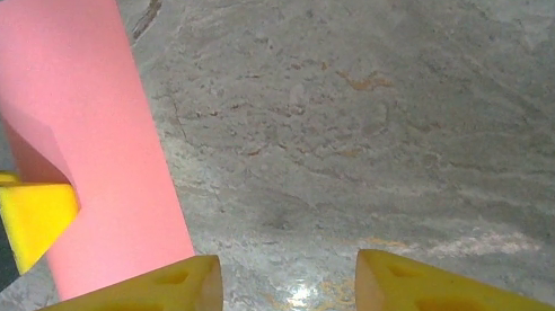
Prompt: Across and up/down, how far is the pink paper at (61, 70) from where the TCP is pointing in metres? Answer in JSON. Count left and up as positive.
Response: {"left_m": 0.102, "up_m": 0.002}

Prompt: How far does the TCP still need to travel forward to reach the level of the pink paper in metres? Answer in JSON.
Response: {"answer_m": 0.119}

